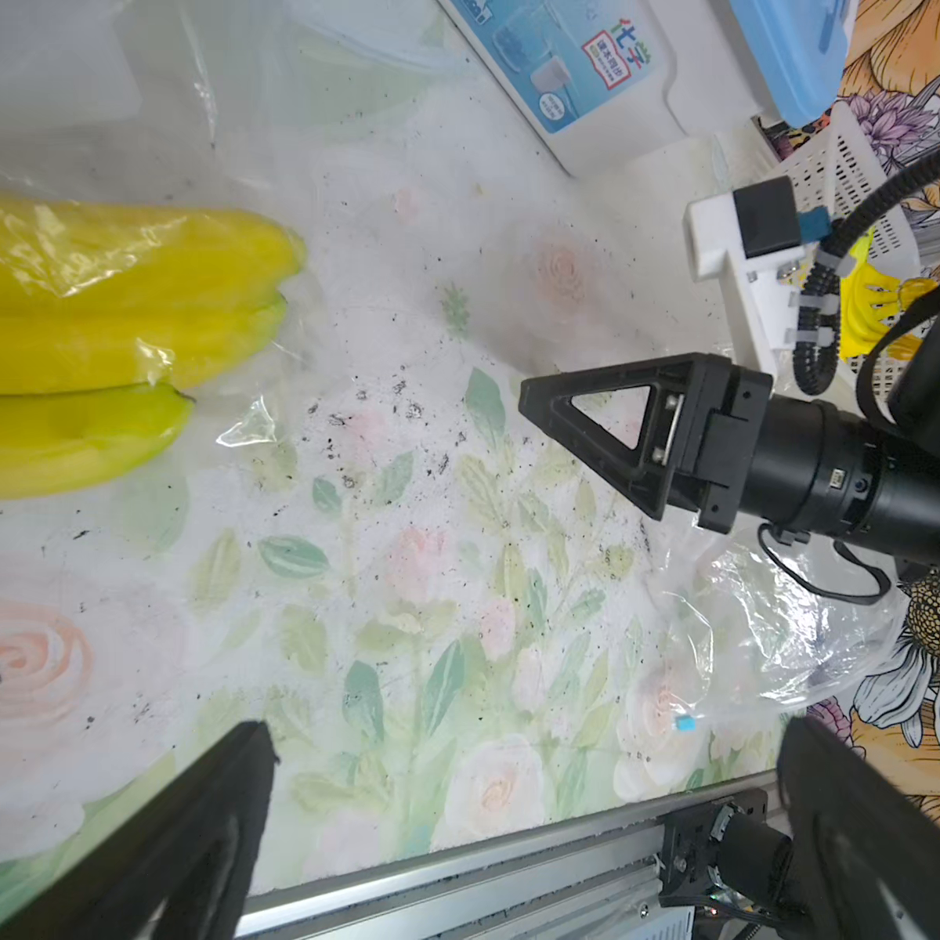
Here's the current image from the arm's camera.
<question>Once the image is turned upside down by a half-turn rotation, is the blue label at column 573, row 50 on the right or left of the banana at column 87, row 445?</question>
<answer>left</answer>
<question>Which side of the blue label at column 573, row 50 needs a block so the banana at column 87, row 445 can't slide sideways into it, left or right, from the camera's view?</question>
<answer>left</answer>
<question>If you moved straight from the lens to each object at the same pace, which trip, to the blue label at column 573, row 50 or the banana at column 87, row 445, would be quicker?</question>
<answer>the banana</answer>
